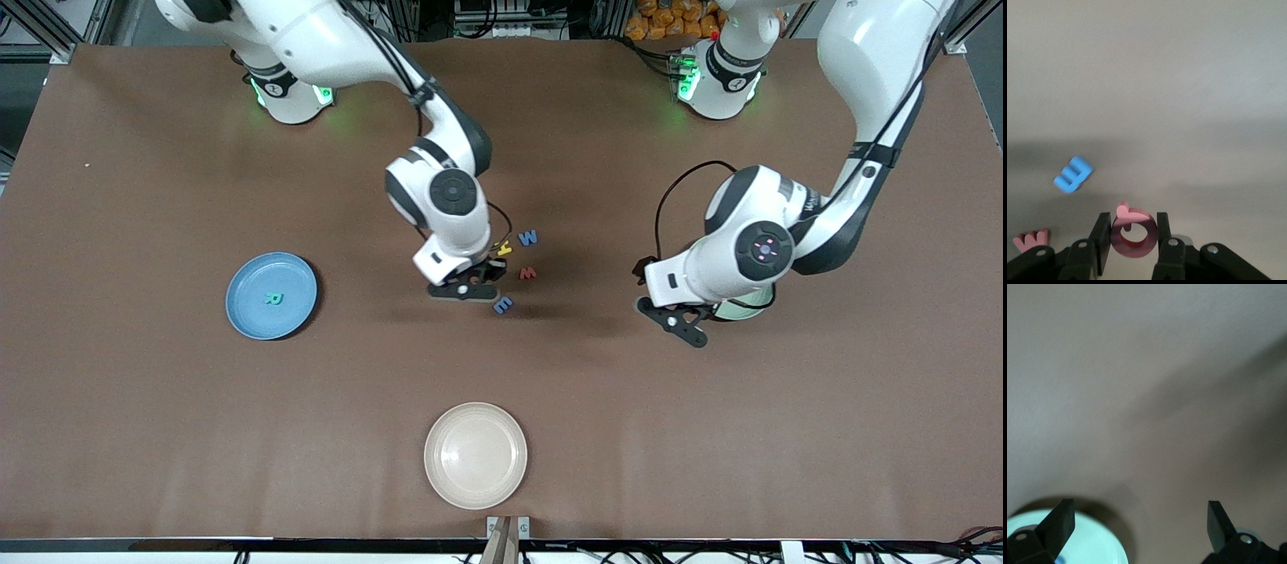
Can you tell me whether the green plate at [1093, 545] or point [1174, 326] is closer to the camera?
Point [1174, 326].
What distance is point [1234, 398] from the camera at?
294 millimetres.
what depth is point [1055, 423] at
283 millimetres.
Give me the range from the camera to point [1269, 362].
287 millimetres.
How far does the camera sit from point [1168, 417]?
293 millimetres.
What's the range from the camera to point [1078, 454]?
294 millimetres.
